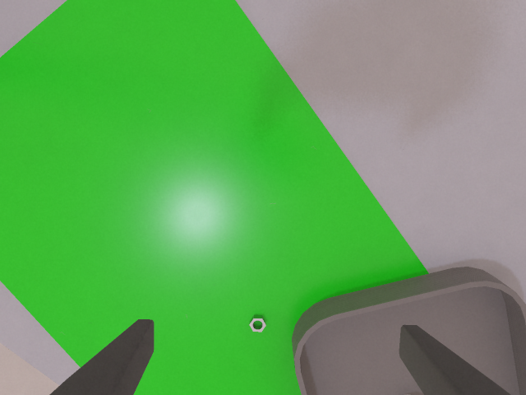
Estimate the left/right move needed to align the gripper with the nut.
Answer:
0.005m left
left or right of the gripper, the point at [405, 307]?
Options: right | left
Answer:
right
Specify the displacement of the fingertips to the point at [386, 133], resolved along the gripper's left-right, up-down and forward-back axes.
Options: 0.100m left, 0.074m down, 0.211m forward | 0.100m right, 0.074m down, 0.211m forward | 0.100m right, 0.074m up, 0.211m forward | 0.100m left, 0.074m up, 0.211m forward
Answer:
0.100m right, 0.074m up, 0.211m forward
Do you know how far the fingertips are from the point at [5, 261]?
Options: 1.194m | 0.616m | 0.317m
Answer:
0.317m
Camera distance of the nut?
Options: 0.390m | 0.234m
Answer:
0.390m
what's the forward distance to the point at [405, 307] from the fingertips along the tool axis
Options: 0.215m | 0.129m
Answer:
0.215m
